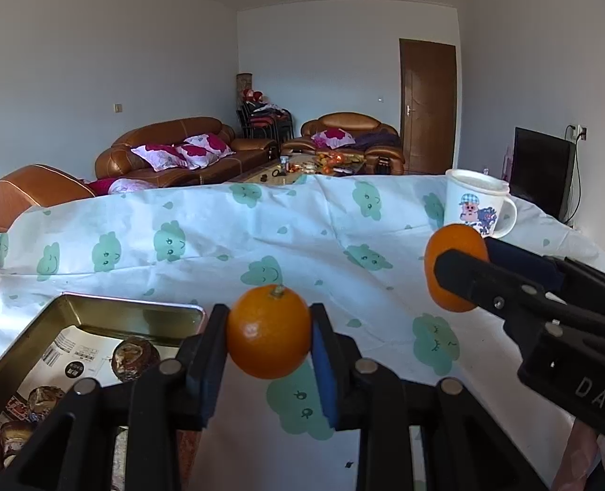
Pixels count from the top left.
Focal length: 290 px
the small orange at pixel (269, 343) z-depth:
9.8 cm
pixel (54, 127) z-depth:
159.4 cm
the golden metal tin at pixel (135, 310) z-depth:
19.2 cm
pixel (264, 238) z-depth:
37.6 cm
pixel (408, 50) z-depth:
340.6 cm
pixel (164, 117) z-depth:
285.8 cm
